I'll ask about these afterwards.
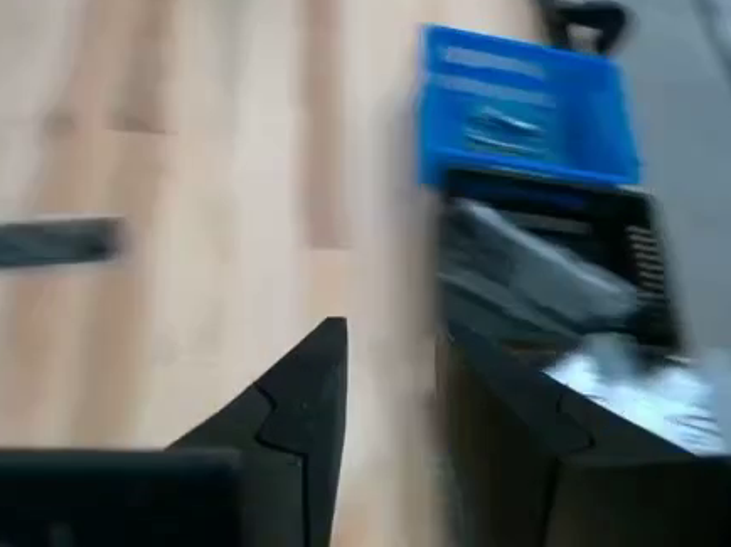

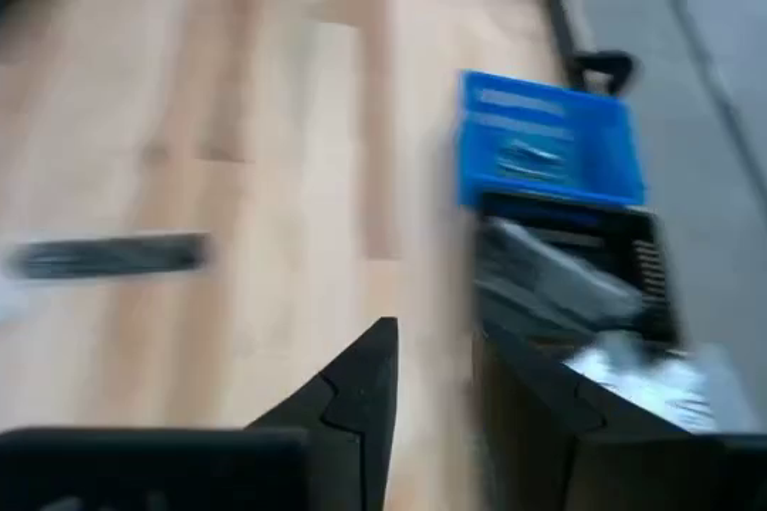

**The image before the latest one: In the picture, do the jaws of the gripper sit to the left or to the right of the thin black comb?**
right

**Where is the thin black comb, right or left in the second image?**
left

